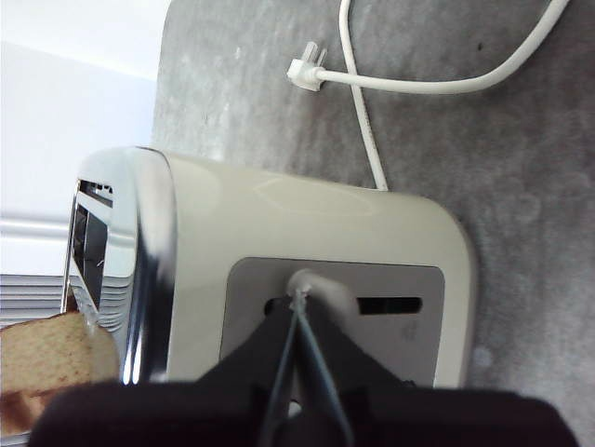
Along the camera's viewing axis, the button at (299,281) is 6.0 in out.
The spot at (484,288) is at a depth of 9.0 in.
Of the two, the spot at (281,179) and the spot at (285,142), the farther is the spot at (285,142).
The spot at (550,211) lies at roughly 8.1 in from the camera.
